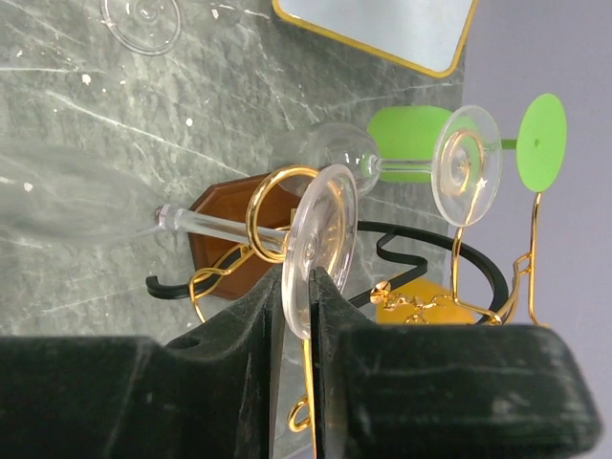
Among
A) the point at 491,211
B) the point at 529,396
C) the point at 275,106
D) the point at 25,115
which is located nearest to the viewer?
the point at 529,396

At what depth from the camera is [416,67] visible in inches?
16.07

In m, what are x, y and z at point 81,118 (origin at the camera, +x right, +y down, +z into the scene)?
(-0.203, -0.095, 0.327)

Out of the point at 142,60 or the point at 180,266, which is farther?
the point at 180,266

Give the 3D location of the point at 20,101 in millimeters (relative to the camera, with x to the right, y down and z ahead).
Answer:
(-236, -101, 300)

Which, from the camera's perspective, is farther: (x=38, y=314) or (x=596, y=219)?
(x=596, y=219)

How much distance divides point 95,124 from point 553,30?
0.604 metres

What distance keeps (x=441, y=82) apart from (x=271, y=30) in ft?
1.050

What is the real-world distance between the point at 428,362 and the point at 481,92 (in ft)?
2.263

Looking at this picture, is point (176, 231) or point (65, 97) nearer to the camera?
point (65, 97)

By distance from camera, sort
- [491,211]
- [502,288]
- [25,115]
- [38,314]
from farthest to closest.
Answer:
[491,211] > [38,314] > [25,115] > [502,288]

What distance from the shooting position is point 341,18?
0.396 m

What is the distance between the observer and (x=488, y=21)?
1.971ft

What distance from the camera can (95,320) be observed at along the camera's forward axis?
1.197 feet

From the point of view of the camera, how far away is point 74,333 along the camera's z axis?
0.356m

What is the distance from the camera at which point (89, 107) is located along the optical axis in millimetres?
328

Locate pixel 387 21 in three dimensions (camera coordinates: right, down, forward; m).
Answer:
(0.080, -0.220, 0.401)

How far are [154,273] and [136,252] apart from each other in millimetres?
29

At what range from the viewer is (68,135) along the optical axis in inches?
12.74

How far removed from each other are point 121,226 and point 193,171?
0.089m

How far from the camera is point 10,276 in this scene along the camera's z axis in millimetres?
318

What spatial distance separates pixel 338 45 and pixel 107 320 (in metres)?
0.414

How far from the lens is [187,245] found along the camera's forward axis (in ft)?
1.334
